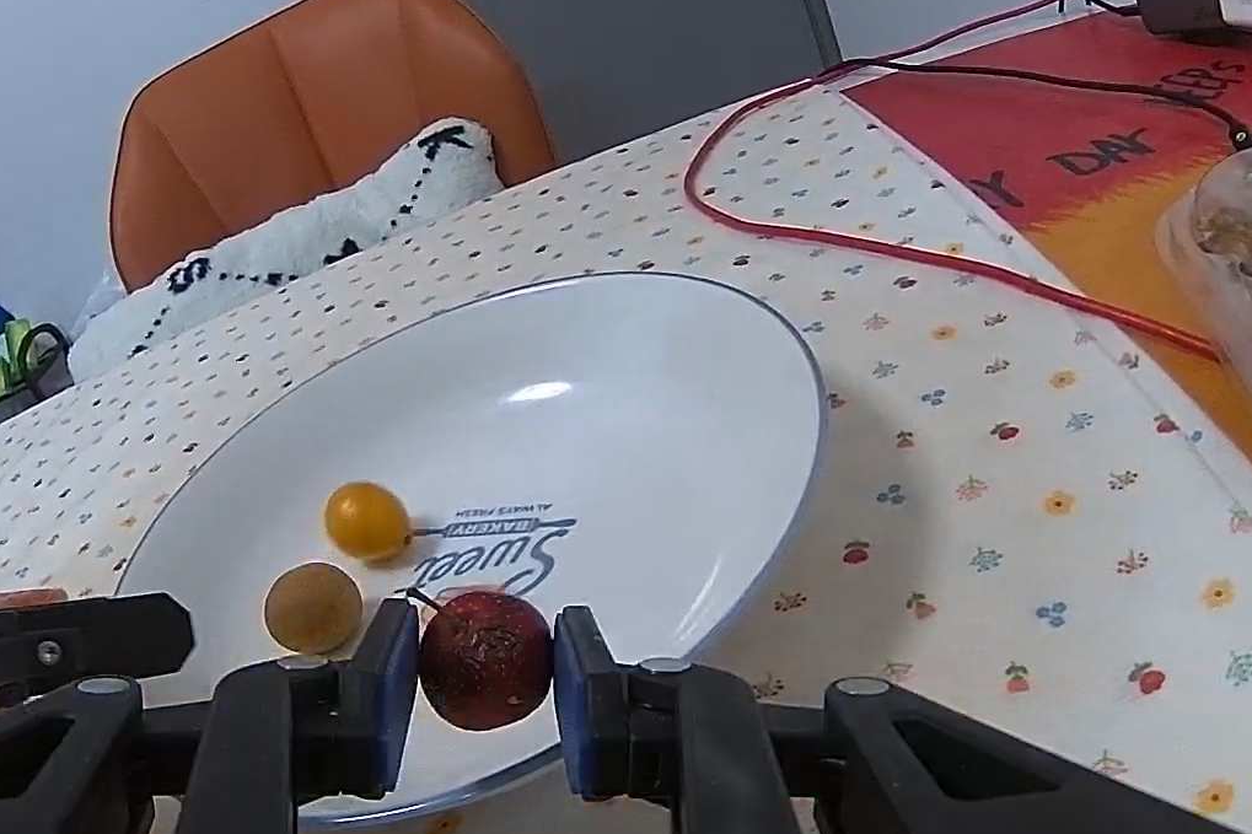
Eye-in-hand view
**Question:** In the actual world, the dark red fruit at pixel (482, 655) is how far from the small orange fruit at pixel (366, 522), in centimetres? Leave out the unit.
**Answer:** 14.6

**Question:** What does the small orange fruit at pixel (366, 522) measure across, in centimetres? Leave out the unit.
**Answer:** 2.5

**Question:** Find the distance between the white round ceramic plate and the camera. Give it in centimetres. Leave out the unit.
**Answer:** 27.2

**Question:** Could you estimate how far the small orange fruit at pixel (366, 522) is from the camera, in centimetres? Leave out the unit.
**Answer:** 26.5

